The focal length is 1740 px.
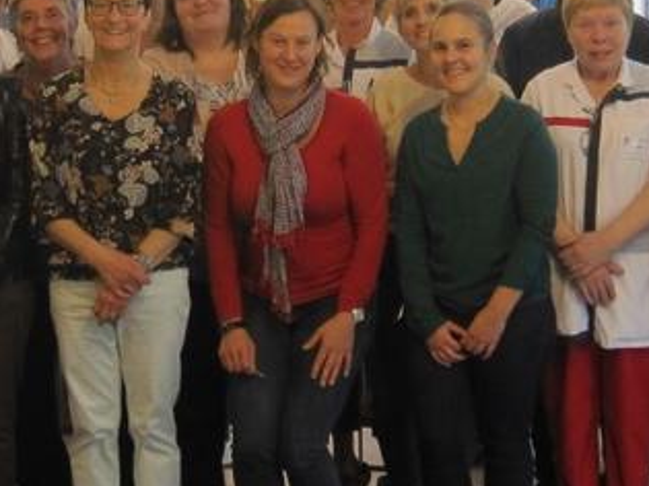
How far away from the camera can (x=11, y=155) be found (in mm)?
3834

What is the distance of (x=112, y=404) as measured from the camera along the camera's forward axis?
3879 millimetres

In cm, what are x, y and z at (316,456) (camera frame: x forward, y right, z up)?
(381, -2, -47)

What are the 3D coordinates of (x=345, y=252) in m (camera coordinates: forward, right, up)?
(3.78, 0.04, -0.02)

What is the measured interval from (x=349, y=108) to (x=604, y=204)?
64 centimetres

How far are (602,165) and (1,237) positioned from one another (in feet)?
4.42

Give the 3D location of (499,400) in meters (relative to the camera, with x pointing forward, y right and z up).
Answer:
(3.82, 0.39, -0.35)

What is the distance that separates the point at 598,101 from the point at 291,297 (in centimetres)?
83

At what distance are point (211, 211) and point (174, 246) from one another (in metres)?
0.11

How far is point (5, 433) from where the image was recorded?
3906 mm

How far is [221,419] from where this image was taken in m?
4.30

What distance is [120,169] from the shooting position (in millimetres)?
3757

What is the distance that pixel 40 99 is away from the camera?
3811 millimetres

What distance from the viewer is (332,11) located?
438 centimetres

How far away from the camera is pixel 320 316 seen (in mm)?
3785

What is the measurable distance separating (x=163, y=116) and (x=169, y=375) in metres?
0.57

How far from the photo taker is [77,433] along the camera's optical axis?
387cm

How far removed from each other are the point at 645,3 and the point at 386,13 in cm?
1099
